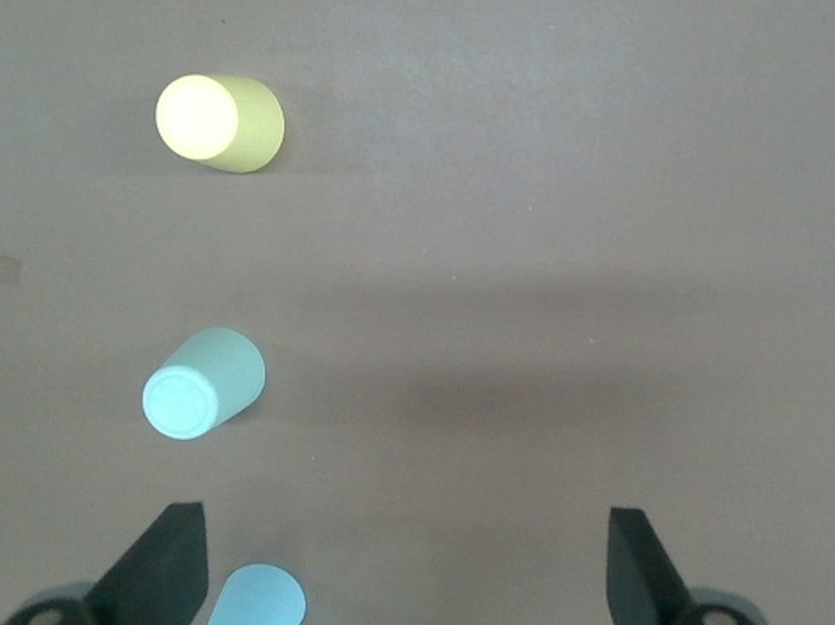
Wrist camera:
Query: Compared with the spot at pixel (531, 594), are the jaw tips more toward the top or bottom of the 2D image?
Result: Top
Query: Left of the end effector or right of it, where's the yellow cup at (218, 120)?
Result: Left
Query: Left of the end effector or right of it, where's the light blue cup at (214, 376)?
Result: Left
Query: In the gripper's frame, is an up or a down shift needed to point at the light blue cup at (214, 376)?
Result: Down
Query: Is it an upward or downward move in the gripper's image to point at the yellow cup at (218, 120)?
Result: Up
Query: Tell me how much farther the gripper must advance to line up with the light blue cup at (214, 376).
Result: Approx. 0.33 metres
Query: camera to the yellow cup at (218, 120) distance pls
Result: Approx. 0.46 metres
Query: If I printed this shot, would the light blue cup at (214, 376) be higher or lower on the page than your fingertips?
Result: Higher
